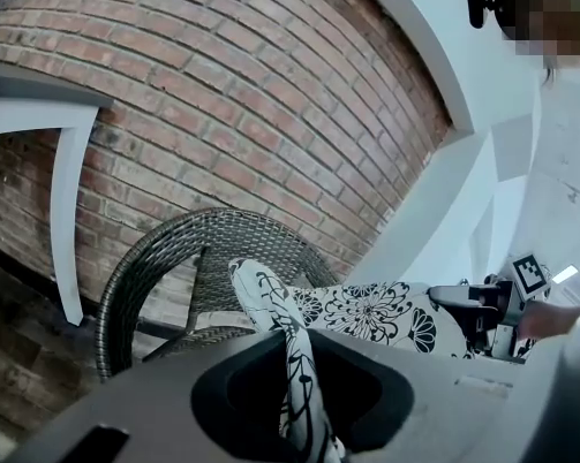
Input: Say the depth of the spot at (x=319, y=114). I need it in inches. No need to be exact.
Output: approx. 17 in
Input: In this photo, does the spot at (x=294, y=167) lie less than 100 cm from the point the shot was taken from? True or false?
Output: true
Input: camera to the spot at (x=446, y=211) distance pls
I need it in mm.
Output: approx. 495 mm
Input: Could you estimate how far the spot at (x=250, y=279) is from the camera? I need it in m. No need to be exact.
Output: approx. 0.12 m
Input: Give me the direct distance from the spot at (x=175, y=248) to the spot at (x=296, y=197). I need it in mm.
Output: approx. 351 mm
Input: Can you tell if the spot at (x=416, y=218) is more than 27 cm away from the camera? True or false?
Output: true
